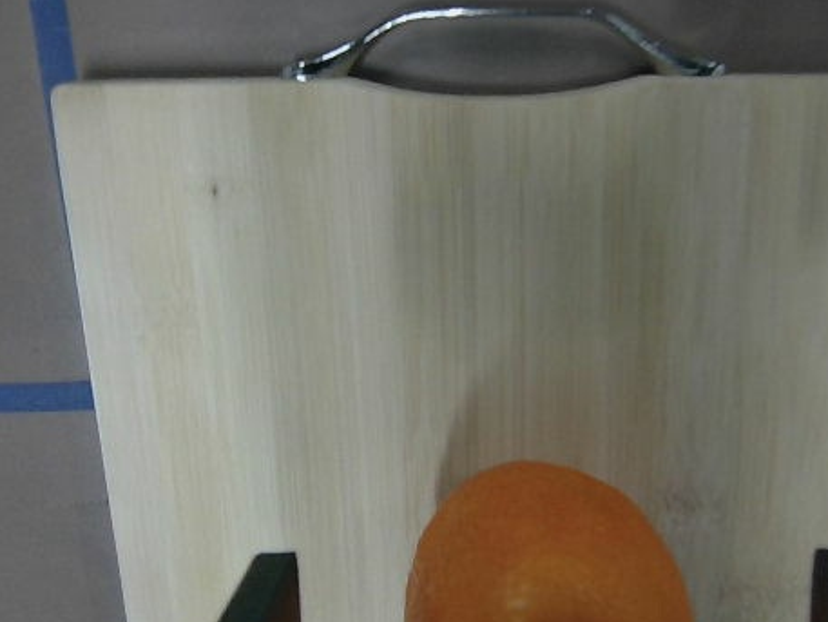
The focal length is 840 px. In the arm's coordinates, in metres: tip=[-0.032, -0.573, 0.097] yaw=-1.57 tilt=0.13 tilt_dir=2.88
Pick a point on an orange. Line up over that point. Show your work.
Orange: pixel (548, 595)
Where the gripper would land: (537, 400)
Offset right in the image ≈ 0.001 m
Offset up in the image ≈ -0.023 m
Image right, in the arm's axes = (cos(yaw), sin(yaw)) = (cos(-1.57), sin(-1.57)) = (0.001, -1.000)
Image up, in the arm's axes = (-sin(yaw), cos(yaw)) = (1.000, 0.001)
Move = offset right × image right + offset up × image up = 0.001 × (0.001, -1.000) + (-0.023) × (1.000, 0.001) = (-0.023, -0.001) m
Goal = tip + move = (-0.032, -0.573) + (-0.023, -0.001) = (-0.055, -0.574) m
Length of the move = √((-0.023)² + (-0.001)²) = 0.023 m
Lined up to begin with (within 0.02 m)? 0.023 ≥ 0.02, so no
